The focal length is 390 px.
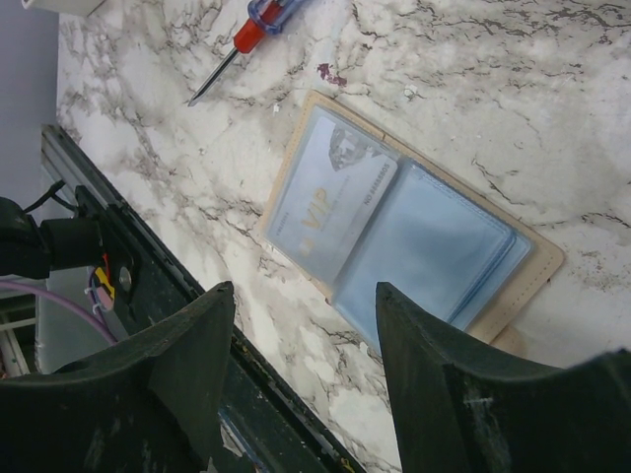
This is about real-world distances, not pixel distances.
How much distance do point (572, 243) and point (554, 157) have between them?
36 millimetres

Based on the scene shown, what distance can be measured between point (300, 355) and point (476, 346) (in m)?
0.204

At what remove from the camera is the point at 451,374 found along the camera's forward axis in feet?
0.203

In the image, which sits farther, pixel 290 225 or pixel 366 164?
pixel 290 225

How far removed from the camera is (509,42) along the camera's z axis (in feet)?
0.527

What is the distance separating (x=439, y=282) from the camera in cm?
18.4

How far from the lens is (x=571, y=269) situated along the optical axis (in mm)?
155

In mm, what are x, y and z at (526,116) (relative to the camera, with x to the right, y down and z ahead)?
(87, -51, 159)

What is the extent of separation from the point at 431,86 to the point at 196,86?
0.214 metres

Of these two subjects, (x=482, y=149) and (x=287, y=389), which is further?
(x=287, y=389)

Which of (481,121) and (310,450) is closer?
(481,121)

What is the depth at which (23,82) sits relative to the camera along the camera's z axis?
58.8 cm

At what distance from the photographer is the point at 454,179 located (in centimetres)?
18.3

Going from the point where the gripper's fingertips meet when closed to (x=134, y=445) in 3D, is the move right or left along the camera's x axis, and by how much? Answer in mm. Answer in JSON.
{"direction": "left", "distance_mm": 27}

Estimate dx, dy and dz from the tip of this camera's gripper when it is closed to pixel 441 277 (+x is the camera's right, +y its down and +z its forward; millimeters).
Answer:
(64, -1, 34)

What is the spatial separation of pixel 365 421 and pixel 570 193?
17.2 centimetres

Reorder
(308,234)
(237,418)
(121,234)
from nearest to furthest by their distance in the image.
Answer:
1. (308,234)
2. (237,418)
3. (121,234)

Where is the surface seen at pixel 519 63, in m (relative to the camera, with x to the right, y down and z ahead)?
(0.083, -0.073, 0.159)

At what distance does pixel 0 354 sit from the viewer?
223.4 centimetres

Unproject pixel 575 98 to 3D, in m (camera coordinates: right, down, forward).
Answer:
(0.099, -0.055, 0.147)

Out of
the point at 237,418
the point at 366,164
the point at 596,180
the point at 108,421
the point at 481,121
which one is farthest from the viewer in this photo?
the point at 237,418

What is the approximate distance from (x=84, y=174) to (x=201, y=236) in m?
0.298

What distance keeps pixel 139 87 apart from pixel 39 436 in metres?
0.412

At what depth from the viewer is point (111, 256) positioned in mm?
471

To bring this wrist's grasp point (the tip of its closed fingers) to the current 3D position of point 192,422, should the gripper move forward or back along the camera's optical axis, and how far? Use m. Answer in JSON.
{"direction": "back", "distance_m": 0.052}

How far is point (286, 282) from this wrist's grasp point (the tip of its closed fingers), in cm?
12.5

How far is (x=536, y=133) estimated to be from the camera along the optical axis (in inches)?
6.20
